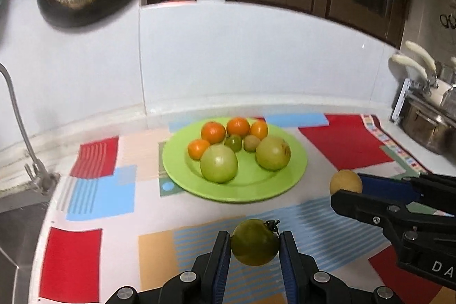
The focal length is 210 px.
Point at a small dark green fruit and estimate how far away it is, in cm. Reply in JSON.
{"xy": [255, 242], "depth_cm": 11.3}
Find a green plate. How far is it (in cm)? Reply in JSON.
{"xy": [285, 176], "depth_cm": 29.5}
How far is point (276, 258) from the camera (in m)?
0.212
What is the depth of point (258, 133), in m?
0.357
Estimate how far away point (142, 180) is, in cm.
28.0
